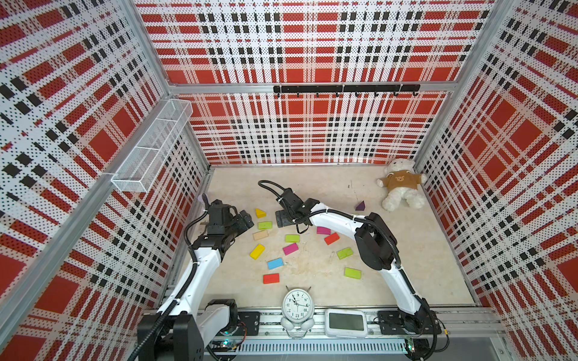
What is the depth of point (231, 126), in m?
1.09
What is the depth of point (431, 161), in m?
1.14
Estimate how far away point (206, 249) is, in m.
0.56
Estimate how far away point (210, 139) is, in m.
1.14
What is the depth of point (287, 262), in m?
0.89
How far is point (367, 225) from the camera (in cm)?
59.3
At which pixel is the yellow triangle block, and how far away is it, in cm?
(259, 214), 102.4 cm
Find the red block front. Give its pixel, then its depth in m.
(270, 278), 0.848 m
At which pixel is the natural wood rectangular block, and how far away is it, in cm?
(262, 234), 96.6 cm
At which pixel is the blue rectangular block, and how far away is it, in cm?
(277, 262), 88.4 cm
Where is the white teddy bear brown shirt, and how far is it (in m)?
(402, 182), 1.058 m
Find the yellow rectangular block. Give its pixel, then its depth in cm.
(259, 249), 91.6 cm
